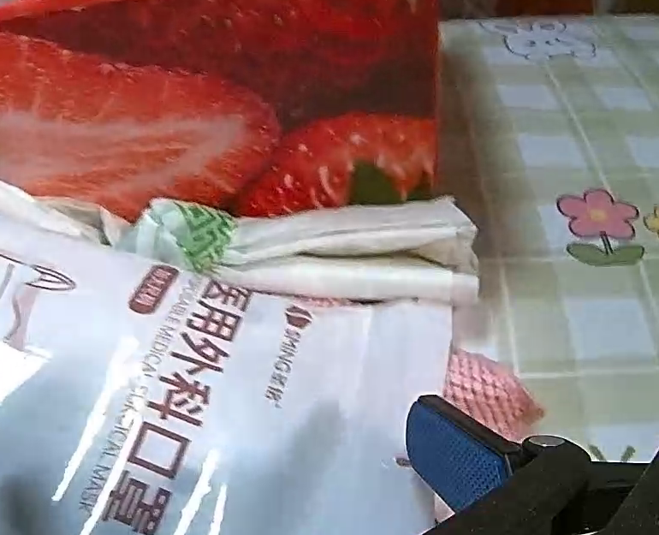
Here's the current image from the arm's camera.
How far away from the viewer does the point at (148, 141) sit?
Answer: 23.9 cm.
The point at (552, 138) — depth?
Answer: 33.3 cm.
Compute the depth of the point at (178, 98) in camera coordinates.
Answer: 22.6 cm.
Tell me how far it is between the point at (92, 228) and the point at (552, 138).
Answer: 24.3 cm.
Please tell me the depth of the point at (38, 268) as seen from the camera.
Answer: 18.9 cm.
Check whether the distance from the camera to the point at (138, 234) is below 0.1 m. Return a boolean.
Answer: False
